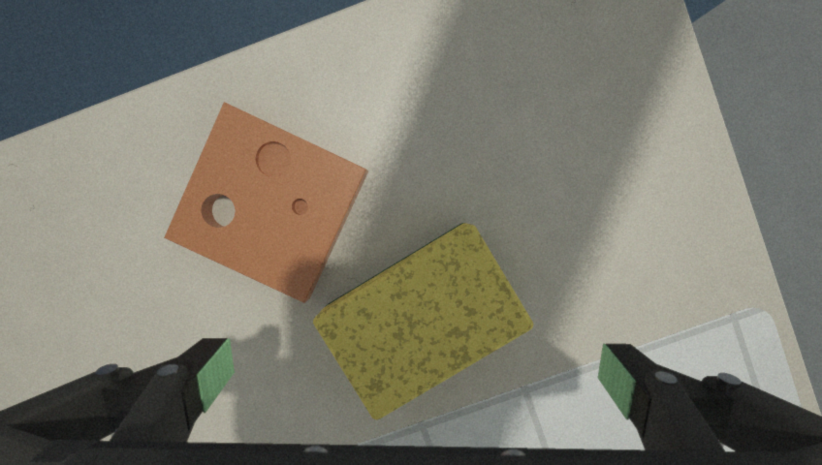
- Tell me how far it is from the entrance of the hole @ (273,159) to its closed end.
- 0.3 cm
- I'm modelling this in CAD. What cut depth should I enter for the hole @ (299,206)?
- 0.5 cm
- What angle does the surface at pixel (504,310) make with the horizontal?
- 0 deg
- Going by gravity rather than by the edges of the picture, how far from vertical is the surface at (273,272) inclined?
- 90 deg
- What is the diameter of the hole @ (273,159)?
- 1.7 cm
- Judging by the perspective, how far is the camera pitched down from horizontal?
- 87 deg
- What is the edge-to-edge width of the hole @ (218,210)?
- 1.7 cm
